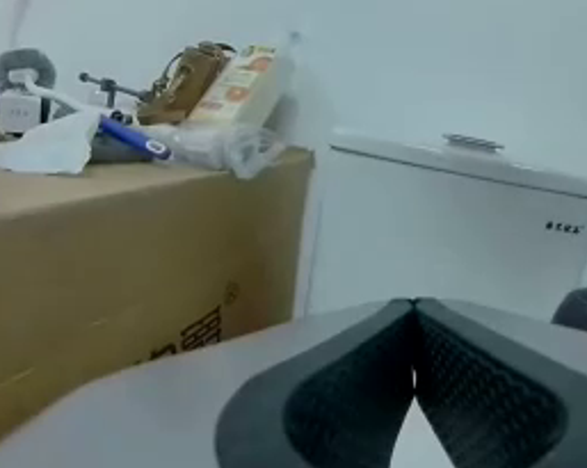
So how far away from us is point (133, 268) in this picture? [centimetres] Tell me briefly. About 34.5 cm.
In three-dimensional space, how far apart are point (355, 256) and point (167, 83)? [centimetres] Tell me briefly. It comes to 39.7 cm.
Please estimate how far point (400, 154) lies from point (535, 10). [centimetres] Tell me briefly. I'd say 39.8 cm.
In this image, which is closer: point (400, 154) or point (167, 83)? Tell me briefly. It's point (400, 154).
